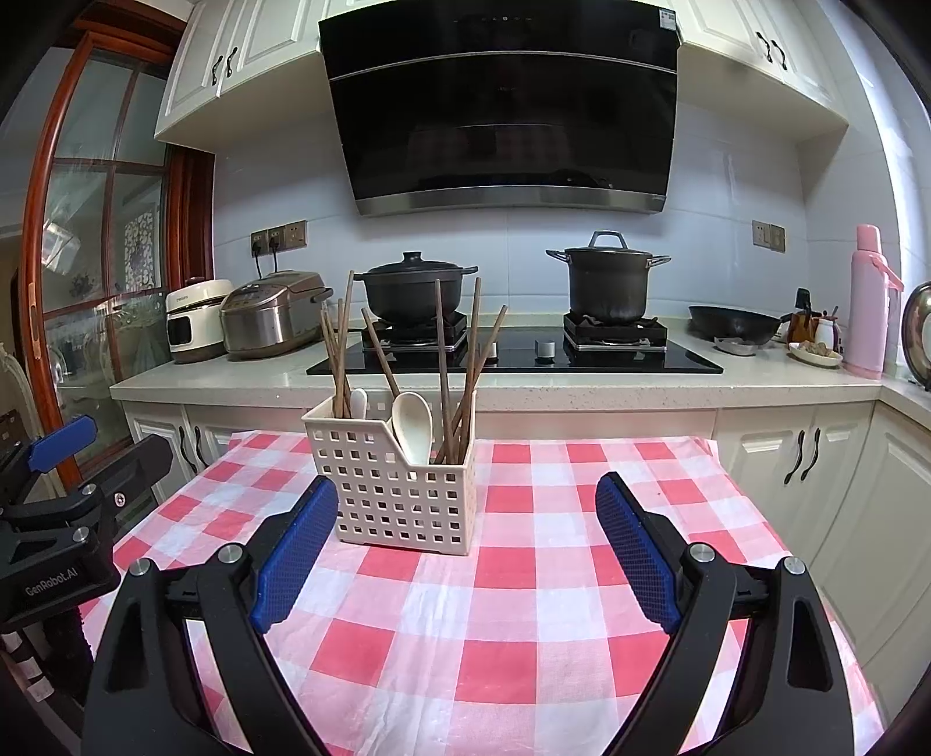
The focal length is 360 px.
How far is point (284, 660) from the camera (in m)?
0.194
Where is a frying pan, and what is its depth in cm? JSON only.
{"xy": [715, 321], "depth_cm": 81.8}
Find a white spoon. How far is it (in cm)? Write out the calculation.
Position in the image: (412, 418)
Edges: (411, 392), (411, 463)
Size in pixels = 463 − 392 = 71 px
Actual size ≈ 6.6 cm
Depth = focal length × actual size / size in pixels = 360 × 6.6 / 71 = 33.5 cm
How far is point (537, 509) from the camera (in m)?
0.397
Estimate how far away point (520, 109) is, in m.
0.704
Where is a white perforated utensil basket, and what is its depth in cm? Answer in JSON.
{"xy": [393, 502], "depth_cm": 31.5}
